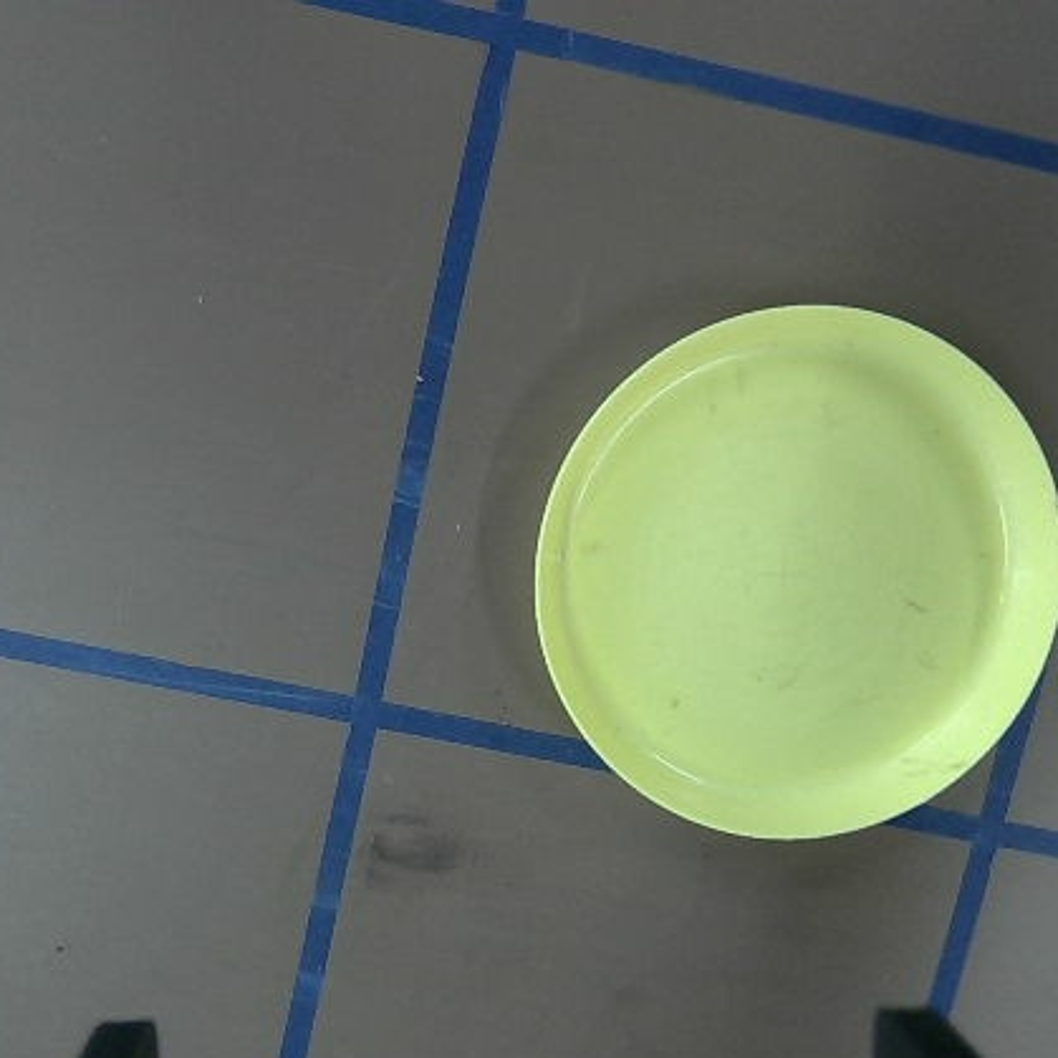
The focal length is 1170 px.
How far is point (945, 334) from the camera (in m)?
0.41
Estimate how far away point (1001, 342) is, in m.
0.41
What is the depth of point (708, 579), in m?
0.42
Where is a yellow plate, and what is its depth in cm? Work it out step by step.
Pixel: (804, 541)
Endpoints: (799, 306), (799, 837)
Span in the image = 837 − 306 = 531 px
Physical span ≈ 18.6 cm
Depth = focal length × physical span / span in the image = 1170 × 18.6 / 531 = 41.0 cm
